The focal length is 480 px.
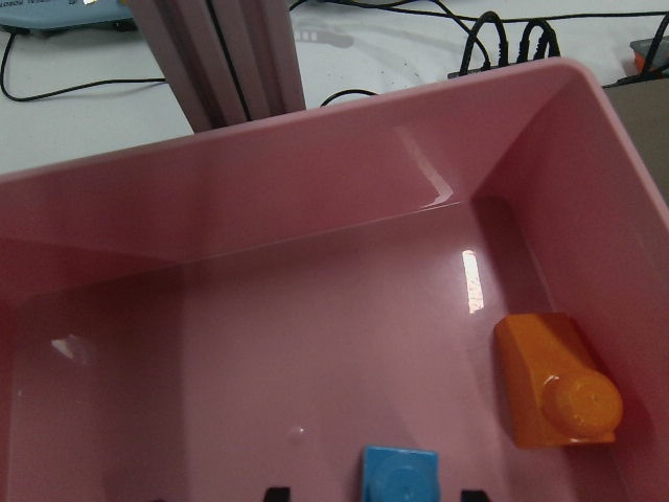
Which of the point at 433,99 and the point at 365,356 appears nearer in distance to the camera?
the point at 433,99

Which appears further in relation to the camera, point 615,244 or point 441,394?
point 441,394

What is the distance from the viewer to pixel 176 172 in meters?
0.214

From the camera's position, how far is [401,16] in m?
0.506

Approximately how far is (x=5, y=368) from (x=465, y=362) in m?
0.250

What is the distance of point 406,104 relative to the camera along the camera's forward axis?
0.674 ft

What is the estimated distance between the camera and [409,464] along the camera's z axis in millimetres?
216

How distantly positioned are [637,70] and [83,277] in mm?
499

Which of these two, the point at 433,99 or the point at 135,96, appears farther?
the point at 135,96

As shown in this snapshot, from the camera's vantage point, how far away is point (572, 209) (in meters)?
0.231

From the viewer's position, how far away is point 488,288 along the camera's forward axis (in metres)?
0.269

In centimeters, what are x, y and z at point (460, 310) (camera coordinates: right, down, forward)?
(6.9, 3.3, 26.5)

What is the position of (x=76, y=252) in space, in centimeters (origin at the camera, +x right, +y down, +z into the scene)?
(-13.6, 0.2, 25.4)

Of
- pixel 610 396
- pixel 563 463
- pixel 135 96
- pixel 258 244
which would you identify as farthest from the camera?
pixel 135 96

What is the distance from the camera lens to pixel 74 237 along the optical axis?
0.242m

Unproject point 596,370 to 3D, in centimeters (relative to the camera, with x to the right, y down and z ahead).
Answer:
(11.9, 5.5, 21.9)

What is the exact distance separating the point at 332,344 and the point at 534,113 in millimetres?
154

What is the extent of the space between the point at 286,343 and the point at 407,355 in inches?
2.57

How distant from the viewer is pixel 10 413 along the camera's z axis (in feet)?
0.847

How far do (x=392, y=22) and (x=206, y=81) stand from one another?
0.343 m

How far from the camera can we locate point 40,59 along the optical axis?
50.8 cm

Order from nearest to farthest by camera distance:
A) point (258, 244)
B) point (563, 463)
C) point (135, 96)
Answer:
point (563, 463), point (258, 244), point (135, 96)

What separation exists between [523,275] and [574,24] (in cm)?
34.8
